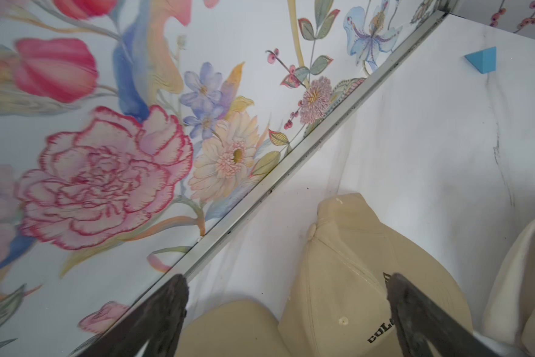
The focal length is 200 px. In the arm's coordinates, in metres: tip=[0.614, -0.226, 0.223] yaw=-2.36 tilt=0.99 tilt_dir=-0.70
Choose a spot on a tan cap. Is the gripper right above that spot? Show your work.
Tan cap: at (347, 270)
Spot straight below the gripper: (304, 290)
Gap right in the picture ≈ 0.038 m
Gap up in the picture ≈ 0.014 m
Picture right, in the arm's axes = (cos(yaw), sin(yaw)) = (cos(-2.36), sin(-2.36)) = (-0.710, -0.704)
Picture up, in the arm's axes = (-sin(yaw), cos(yaw)) = (0.704, -0.710)
Move = gap right × picture right + gap up × picture up = 0.038 × (-0.710, -0.704) + 0.014 × (0.704, -0.710) = (-0.017, -0.037) m
Goal = tip + move = (0.614, -0.226) + (-0.017, -0.037) = (0.597, -0.263) m
Distance to move = √((-0.017)² + (-0.037)²) = 0.041 m
Lined up (within 0.02 m)? 0.041 ≥ 0.02, so no
